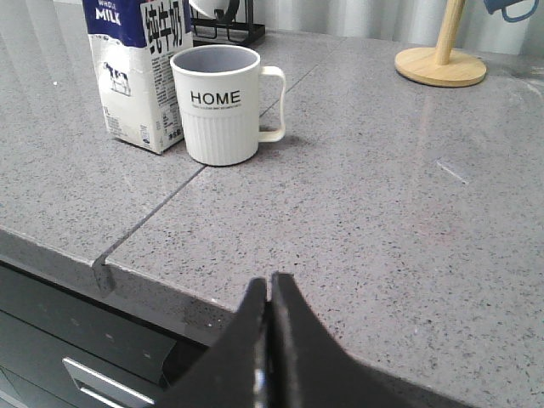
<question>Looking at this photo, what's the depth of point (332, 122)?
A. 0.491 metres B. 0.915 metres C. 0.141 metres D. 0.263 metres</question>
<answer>A</answer>
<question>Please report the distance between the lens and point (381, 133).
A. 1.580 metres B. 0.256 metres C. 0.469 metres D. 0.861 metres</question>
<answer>C</answer>
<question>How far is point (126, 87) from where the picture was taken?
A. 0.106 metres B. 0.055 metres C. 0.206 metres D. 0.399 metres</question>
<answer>D</answer>
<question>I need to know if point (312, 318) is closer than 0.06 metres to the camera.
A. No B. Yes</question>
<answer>A</answer>
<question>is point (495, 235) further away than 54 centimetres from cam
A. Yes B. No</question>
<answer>B</answer>
